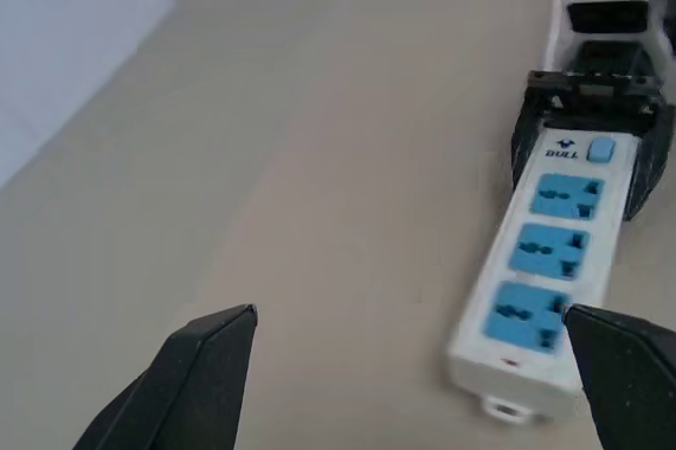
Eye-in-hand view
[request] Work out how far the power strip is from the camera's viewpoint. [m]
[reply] Maybe 0.235 m.
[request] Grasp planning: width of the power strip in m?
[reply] About 0.058 m across.
